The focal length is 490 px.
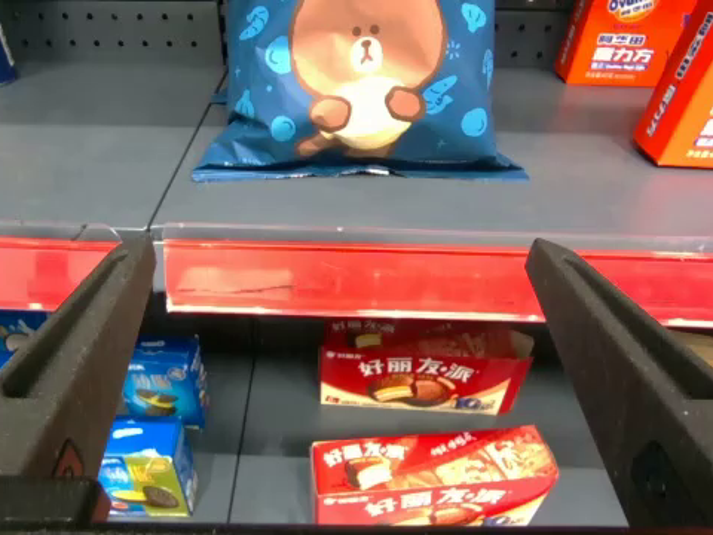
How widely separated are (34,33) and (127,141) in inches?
9.92

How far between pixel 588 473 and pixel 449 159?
0.462m

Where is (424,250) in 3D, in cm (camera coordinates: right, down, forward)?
(3.4, -0.9, 25.5)

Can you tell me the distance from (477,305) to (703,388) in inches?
7.06

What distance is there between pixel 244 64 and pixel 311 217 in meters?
0.101

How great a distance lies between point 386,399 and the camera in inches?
24.34

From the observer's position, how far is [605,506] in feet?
1.813

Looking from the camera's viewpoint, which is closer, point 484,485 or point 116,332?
point 116,332

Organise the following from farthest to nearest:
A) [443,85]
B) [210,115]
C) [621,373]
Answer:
[210,115] > [443,85] > [621,373]

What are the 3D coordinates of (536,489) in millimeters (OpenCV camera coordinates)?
(170, 211, 477)

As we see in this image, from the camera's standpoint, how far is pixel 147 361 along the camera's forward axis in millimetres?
511

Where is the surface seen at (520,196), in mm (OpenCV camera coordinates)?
(94, -41, 291)

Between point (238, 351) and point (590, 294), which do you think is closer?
point (590, 294)

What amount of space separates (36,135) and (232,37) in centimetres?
16.7

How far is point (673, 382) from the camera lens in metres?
0.087

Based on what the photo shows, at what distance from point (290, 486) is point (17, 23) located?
561 mm

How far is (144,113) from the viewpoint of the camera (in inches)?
14.34

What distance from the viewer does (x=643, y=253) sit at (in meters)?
0.266

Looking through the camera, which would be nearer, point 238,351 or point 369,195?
point 369,195

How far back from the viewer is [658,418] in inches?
3.22

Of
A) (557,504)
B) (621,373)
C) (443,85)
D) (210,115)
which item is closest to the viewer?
(621,373)

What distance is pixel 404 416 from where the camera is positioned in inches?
24.28

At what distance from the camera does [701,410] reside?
3.12 inches
